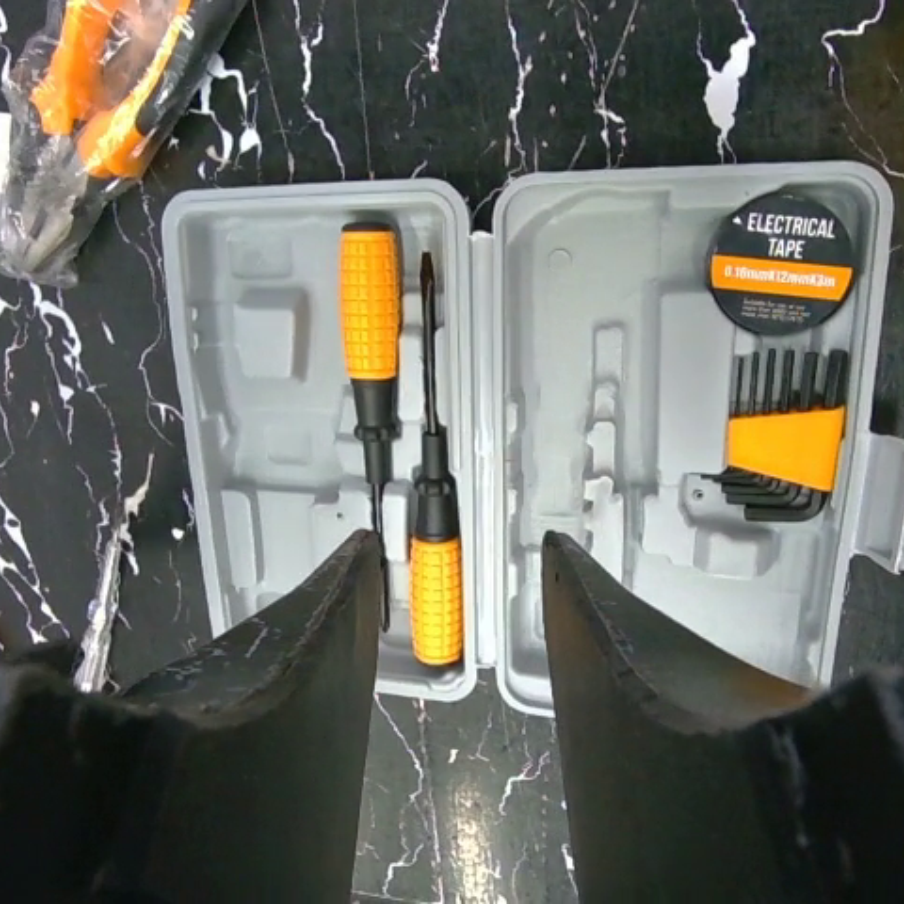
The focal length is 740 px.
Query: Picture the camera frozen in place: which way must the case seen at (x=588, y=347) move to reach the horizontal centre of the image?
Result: Left.
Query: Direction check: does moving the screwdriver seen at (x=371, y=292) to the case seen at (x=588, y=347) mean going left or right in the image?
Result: Right.
